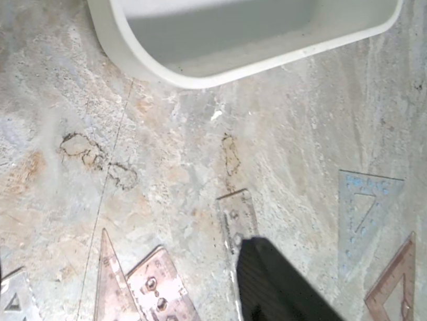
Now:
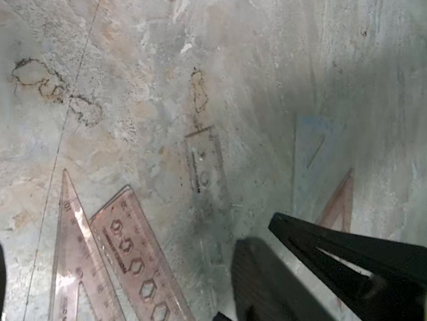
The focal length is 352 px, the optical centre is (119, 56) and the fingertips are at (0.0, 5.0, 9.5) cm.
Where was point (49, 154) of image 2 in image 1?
[90, 215]
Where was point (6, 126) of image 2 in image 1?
[55, 191]
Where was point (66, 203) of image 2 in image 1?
[105, 260]
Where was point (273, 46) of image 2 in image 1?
[309, 108]
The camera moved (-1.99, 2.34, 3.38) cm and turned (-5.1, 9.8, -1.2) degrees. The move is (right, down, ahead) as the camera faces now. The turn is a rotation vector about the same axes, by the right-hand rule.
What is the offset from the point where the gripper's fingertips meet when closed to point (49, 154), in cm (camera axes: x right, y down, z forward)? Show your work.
Same point in image 1: (90, 215)
Lens distortion: small, but non-square pixels can throw off triangulation
Depth by eye ≈ 18.5 cm
Right of the camera ≈ -3.7 cm
Down from the camera ≈ 4.8 cm
Offset = (right, down, depth) - fingertips = (-3.7, 4.8, 18.5) - (0.0, 5.0, 9.5) = (-3.7, -0.2, 9.0) cm
Would closing now pinch that exact spot? no
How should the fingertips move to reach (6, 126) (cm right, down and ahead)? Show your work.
Same point in image 1: (55, 191)
Lens distortion: small, but non-square pixels can throw off triangulation
Depth by eye ≈ 17.4 cm
Right of the camera ≈ -5.6 cm
Down from the camera ≈ 3.3 cm
Offset = (right, down, depth) - fingertips = (-5.6, 3.3, 17.4) - (0.0, 5.0, 9.5) = (-5.6, -1.7, 7.9) cm
Would closing now pinch that exact spot? no
